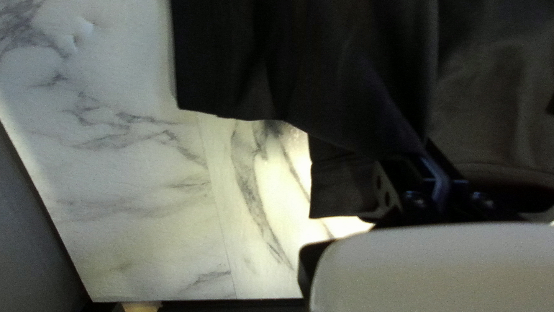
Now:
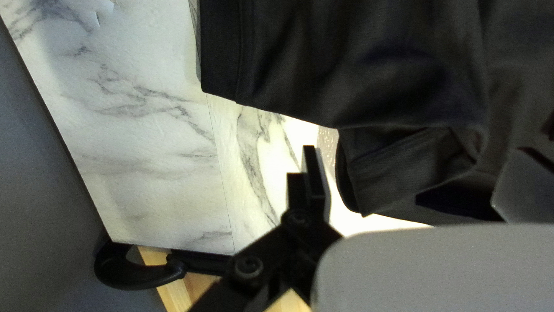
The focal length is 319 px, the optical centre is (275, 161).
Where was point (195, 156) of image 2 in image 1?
[186, 185]
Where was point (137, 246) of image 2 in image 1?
[121, 303]
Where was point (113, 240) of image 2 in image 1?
[93, 300]
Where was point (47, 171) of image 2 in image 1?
[15, 222]
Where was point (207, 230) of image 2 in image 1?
[203, 272]
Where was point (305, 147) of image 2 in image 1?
moved
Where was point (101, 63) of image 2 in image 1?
[78, 90]
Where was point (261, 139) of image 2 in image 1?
[258, 157]
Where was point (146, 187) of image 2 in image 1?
[131, 229]
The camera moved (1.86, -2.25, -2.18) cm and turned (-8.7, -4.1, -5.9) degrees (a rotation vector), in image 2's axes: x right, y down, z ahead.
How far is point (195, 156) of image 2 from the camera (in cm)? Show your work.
Match in image 1: (186, 185)
Lens distortion: small
Without the rotation = (186, 185) rotated by (8.7, 4.1, 5.9) degrees = (211, 129)
Parallax in y = 129 − 156 = -27 px
Pixels from centre = 129 − 161 = -32 px
Depth = (focal length × move down − pixels from centre × move ahead) / parallax = (319 × (-2.25) − (-32) × (-2.18)) / (-27) = (-717.75 − 69.76) / (-27) = -787.51 / (-27) = 29.2 cm
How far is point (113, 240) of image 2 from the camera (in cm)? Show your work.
Match in image 1: (93, 300)
Lens distortion: small
Without the rotation = (93, 300) rotated by (8.7, 4.1, 5.9) degrees = (120, 225)
Parallax in y = 225 − 240 = -15 px
Pixels from centre = 225 − 161 = 64 px
Depth = (focal length × move down − pixels from centre × move ahead) / parallax = (319 × (-2.25) − 64 × (-2.18)) / (-15) = (-717.75 − (-139.52)) / (-15) = -578.23 / (-15) = 38.5 cm
